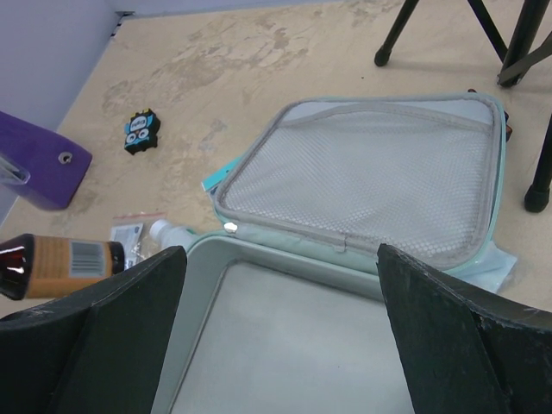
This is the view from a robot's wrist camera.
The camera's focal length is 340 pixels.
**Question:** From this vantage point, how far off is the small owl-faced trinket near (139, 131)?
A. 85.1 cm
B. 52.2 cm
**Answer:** B

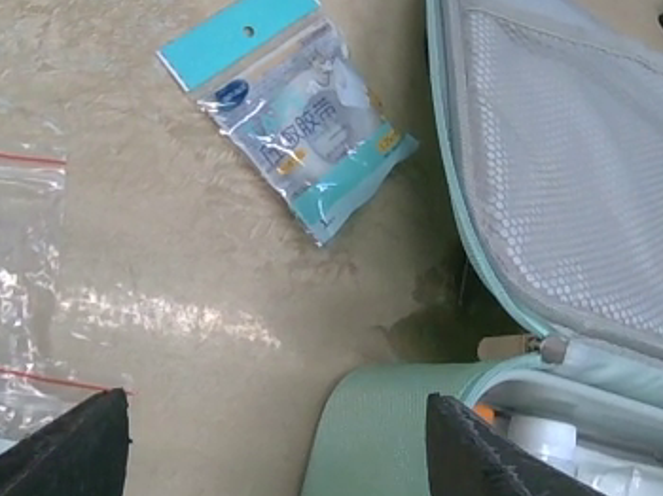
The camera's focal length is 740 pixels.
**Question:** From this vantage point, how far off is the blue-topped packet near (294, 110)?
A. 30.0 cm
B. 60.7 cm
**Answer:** A

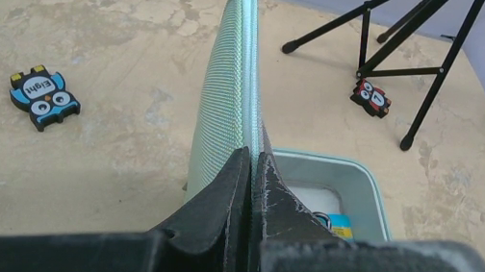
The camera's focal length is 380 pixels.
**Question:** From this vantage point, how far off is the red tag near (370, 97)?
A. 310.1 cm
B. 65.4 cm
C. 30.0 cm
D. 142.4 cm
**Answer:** B

